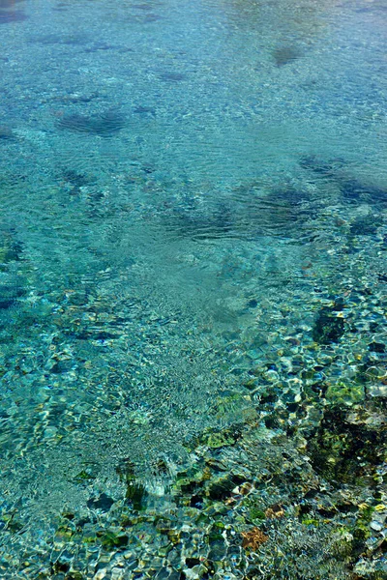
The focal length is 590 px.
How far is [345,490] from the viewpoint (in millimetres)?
3469

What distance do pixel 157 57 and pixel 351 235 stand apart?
6.22m

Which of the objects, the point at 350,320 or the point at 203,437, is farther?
the point at 350,320

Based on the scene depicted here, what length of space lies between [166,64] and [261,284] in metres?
6.32

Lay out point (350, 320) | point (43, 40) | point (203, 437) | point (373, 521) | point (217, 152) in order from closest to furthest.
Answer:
point (373, 521) < point (203, 437) < point (350, 320) < point (217, 152) < point (43, 40)

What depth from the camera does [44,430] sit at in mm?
3930

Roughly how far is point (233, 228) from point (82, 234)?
151 centimetres

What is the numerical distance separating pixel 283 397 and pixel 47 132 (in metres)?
5.28

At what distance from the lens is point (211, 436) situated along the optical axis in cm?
386

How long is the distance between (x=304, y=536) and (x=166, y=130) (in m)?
5.96

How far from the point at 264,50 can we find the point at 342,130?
354 centimetres

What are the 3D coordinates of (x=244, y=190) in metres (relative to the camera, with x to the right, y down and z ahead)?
(0.56, -1.09, 6.52)

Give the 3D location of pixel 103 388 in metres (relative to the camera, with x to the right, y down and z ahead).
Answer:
(-0.65, 0.70, 4.24)

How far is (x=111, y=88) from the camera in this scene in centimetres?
918

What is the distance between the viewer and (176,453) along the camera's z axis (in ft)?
12.3

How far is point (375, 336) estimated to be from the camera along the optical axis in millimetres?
4637

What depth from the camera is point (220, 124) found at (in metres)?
8.05

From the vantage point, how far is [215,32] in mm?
11570

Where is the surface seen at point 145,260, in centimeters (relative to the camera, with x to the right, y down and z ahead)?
(-45, -28, 552)

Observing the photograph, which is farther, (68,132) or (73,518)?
(68,132)

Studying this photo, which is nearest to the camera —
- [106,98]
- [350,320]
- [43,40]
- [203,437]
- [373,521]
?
[373,521]

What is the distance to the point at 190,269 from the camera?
5.42 m

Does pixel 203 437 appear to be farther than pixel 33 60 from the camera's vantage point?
No
